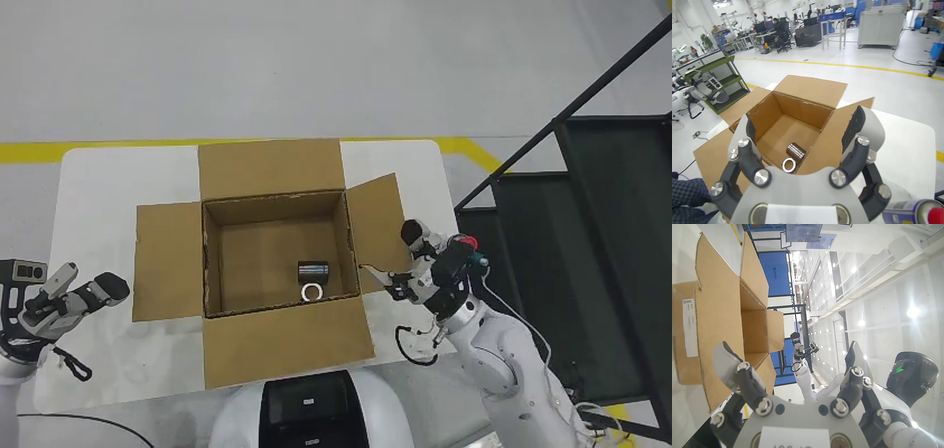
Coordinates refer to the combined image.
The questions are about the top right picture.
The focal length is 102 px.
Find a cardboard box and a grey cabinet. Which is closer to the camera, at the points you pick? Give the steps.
Cardboard box: pixel (801, 112), depth ≈ 45.1 cm
Grey cabinet: pixel (879, 27), depth ≈ 233.9 cm
Compare the depths: 45.1 < 233.9
Closer: cardboard box
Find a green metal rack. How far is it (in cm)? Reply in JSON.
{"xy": [731, 81], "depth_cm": 160.5}
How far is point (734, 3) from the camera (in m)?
4.745
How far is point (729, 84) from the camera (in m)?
1.604
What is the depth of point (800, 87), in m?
0.425
